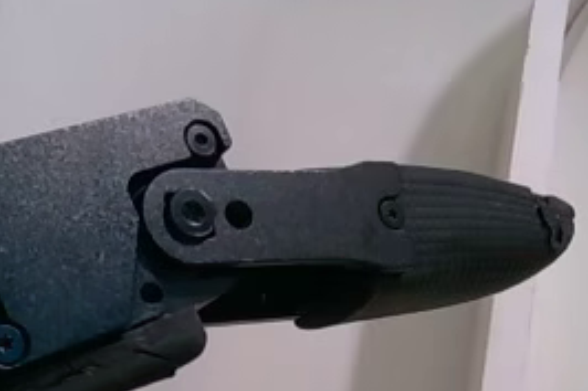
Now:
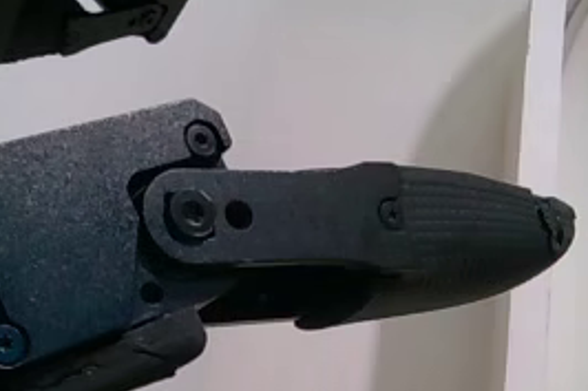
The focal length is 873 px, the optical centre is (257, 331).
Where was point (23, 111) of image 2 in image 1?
[13, 56]
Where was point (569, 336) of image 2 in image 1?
[552, 337]
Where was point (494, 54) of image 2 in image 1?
[493, 54]
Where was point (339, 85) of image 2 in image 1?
[338, 76]
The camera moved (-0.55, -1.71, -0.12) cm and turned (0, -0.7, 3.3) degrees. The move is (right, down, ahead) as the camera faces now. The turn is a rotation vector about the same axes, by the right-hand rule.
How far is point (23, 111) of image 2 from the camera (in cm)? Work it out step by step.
Same point in image 1: (13, 56)
Lens distortion: small
Without the rotation = (13, 56) rotated by (0, 0.7, -3.3) degrees = (9, 71)
Disparity in y = 71 - 111 = -40 px
Pixels from centre = 71 - 331 = -260 px
Depth = (focal length * move down - pixels from centre * move ahead) / disparity = (873 * (-1.71) - (-260) * (-0.12)) / (-40) = (-1492.83 - 31.2) / (-40) = -1524.03 / (-40) = 38.1 cm
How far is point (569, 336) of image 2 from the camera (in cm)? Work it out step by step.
Same point in image 1: (552, 337)
Lens distortion: small
Without the rotation = (552, 337) rotated by (0, 0.7, -3.3) degrees = (564, 320)
Disparity in y = 320 - 336 = -16 px
Pixels from centre = 320 - 331 = -11 px
Depth = (focal length * move down - pixels from centre * move ahead) / disparity = (873 * (-1.71) - (-11) * (-0.12)) / (-16) = (-1492.83 - 1.32) / (-16) = -1494.15 / (-16) = 93.4 cm
